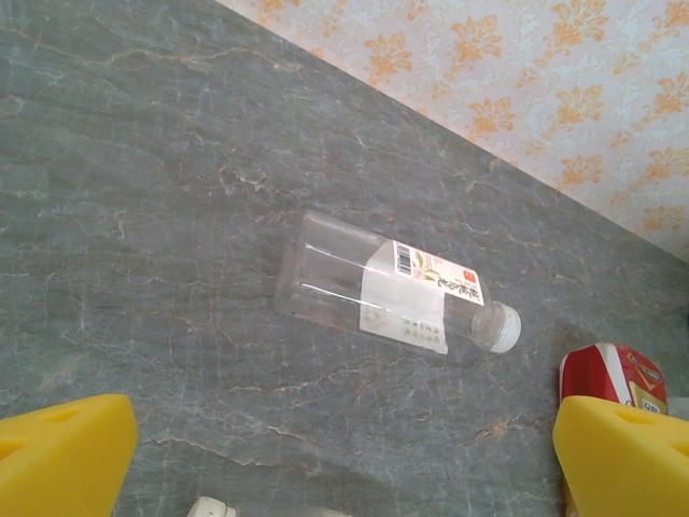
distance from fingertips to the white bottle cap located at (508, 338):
27.4 centimeters.
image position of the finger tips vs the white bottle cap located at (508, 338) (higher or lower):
Lower.
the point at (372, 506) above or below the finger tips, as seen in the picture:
Below.
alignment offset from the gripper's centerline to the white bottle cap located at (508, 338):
Right: 12.9 centimeters and down: 12.9 centimeters.
